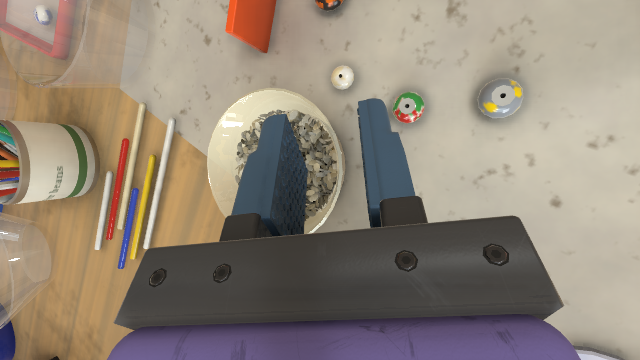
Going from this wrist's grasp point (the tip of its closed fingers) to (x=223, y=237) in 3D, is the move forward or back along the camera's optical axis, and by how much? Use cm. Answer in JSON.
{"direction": "back", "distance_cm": 4.8}

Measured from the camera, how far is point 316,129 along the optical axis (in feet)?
0.59

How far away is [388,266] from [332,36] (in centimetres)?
17.1

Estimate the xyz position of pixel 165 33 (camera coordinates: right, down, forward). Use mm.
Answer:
(-133, -126, 243)

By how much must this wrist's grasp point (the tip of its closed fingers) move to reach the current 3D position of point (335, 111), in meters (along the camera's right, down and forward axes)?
(0.006, -0.028, 0.062)

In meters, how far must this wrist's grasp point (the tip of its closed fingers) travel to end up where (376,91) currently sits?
0.07

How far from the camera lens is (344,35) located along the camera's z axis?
18.5 centimetres

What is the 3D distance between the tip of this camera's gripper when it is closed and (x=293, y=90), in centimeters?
8.9

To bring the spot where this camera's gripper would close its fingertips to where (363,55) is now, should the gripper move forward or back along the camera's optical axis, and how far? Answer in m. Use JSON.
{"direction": "forward", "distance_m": 0.052}

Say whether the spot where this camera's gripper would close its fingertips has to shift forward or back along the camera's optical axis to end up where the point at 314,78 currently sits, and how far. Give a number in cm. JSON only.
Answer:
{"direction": "forward", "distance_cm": 6.6}

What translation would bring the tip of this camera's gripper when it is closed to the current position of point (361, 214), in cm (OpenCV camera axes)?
(2.4, 4.2, 6.2)

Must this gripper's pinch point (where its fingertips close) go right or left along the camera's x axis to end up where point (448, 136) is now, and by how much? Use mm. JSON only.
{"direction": "right", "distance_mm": 72}

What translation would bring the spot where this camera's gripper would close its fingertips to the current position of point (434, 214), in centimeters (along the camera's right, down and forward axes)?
(6.6, 4.0, 4.4)

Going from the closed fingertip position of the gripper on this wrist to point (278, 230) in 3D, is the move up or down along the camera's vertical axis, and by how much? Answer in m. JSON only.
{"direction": "down", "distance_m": 0.035}

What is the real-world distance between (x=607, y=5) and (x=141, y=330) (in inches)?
8.95

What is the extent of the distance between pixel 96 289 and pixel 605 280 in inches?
17.23

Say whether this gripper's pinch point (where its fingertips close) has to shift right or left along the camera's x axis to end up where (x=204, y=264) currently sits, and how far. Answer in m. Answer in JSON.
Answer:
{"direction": "left", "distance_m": 0.034}

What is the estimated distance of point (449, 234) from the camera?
0.06 metres

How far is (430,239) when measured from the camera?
6.3 cm

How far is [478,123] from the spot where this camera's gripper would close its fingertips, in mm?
92
